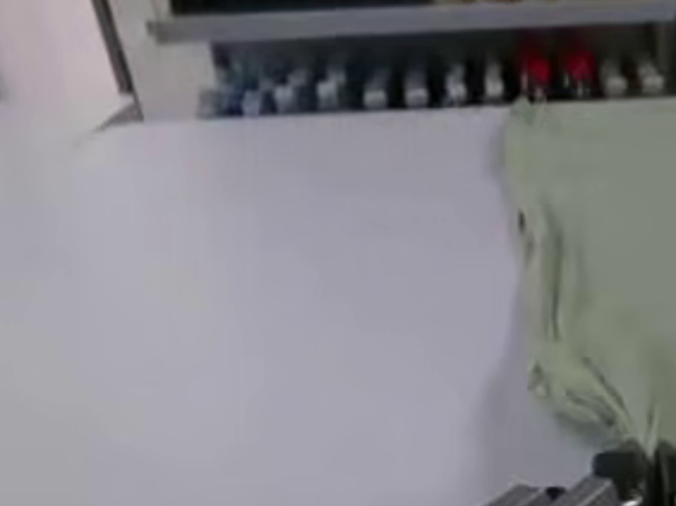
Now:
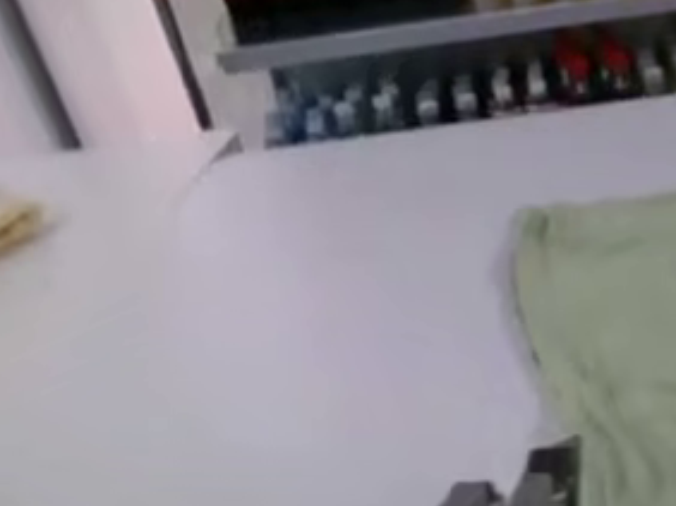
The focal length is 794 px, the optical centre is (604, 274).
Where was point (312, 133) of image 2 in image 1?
[248, 112]
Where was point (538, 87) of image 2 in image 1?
[495, 88]
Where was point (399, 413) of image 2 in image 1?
[243, 455]
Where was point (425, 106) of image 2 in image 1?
[372, 97]
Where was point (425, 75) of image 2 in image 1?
[376, 65]
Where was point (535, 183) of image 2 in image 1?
[463, 183]
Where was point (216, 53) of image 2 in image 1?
[147, 21]
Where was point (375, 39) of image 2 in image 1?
[323, 21]
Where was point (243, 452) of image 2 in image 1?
[26, 495]
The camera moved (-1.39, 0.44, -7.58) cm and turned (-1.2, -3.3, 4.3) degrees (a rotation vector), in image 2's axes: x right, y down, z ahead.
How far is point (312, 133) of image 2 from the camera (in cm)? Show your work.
Match in image 1: (248, 112)
Lens distortion: small
Without the rotation = (248, 112) rotated by (1.2, 3.3, -4.3) degrees = (289, 124)
Disparity in x = 289 - 312 = -23 px
Pixels from centre = 289 - 604 = -315 px
Depth = (focal length * move right - pixels from centre * move ahead) / disparity = (794 * (-1.39) - (-315) * (-7.58)) / (-23) = (-1103.66 - 2387.7) / (-23) = -3491.36 / (-23) = 151.8 cm
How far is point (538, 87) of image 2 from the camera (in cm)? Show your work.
Match in image 1: (495, 88)
Lens distortion: small
Without the rotation = (495, 88) rotated by (1.2, 3.3, -4.3) degrees = (527, 79)
Disparity in x = 527 - 538 = -11 px
Pixels from centre = 527 - 604 = -77 px
Depth = (focal length * move right - pixels from centre * move ahead) / disparity = (794 * (-1.39) - (-77) * (-7.58)) / (-11) = (-1103.66 - 583.66) / (-11) = -1687.32 / (-11) = 153.4 cm
